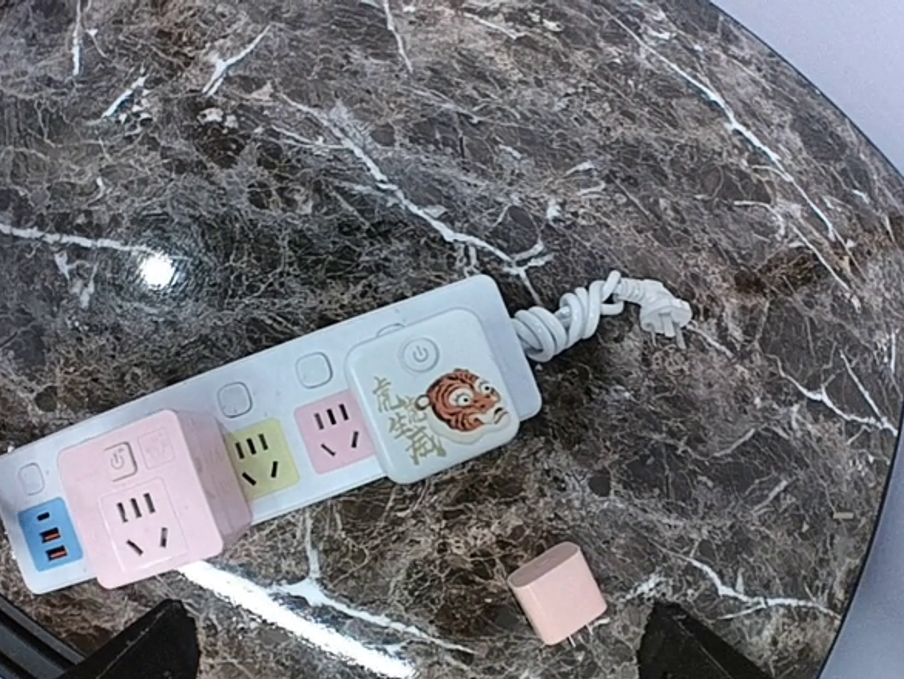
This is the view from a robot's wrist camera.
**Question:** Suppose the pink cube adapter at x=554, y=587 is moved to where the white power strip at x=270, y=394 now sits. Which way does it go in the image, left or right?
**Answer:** left

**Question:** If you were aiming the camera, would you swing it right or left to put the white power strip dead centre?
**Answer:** left

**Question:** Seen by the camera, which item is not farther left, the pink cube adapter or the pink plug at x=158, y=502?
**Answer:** the pink cube adapter

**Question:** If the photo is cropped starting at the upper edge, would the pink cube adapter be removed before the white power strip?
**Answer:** no

